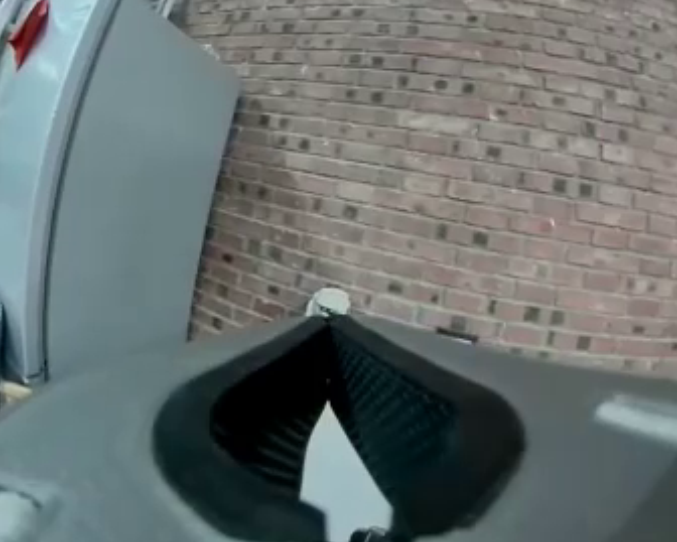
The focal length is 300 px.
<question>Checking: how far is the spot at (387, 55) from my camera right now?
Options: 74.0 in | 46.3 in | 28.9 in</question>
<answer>28.9 in</answer>
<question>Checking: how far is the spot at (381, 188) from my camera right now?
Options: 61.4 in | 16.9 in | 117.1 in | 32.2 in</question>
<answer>32.2 in</answer>
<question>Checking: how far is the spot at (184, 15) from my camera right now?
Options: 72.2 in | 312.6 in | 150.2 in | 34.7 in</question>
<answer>34.7 in</answer>
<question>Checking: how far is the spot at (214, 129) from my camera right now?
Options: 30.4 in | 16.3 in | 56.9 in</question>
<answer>30.4 in</answer>
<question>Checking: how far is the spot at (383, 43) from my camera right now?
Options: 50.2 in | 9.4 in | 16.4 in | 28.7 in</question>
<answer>28.7 in</answer>
